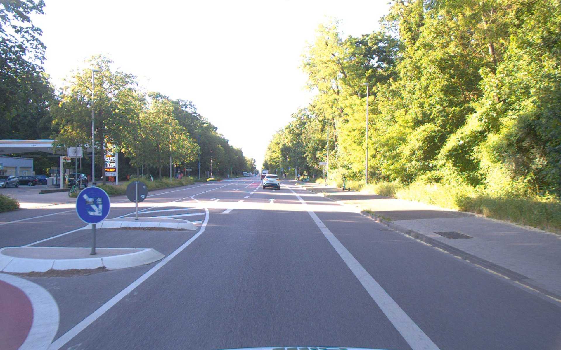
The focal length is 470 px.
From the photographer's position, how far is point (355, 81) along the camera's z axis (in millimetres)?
51225

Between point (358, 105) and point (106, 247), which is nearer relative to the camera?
point (106, 247)

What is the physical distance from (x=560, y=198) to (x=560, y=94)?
2.65 metres

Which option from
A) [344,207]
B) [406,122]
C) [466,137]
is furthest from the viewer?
[406,122]

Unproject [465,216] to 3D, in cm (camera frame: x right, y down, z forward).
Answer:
(591, 139, 1544)

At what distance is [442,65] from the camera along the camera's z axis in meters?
29.3

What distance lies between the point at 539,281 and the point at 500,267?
3.51ft

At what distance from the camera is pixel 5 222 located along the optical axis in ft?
50.7

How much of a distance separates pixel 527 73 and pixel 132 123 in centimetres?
2801

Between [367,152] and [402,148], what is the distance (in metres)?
9.16

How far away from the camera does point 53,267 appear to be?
282 inches

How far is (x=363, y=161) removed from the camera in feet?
141

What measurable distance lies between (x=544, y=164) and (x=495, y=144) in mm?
3764

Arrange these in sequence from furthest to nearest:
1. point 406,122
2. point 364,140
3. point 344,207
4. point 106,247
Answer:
point 364,140
point 406,122
point 344,207
point 106,247

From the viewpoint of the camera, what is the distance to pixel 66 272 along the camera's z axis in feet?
23.6

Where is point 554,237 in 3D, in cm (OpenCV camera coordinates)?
(603, 139, 1056)

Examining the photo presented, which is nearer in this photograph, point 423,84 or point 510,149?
point 510,149

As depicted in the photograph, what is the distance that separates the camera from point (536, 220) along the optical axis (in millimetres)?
12668

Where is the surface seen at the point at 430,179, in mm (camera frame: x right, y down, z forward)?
(8286, 379, 26813)

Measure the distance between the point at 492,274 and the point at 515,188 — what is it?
11.1m

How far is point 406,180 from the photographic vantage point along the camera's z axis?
3020 centimetres

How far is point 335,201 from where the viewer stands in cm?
2745
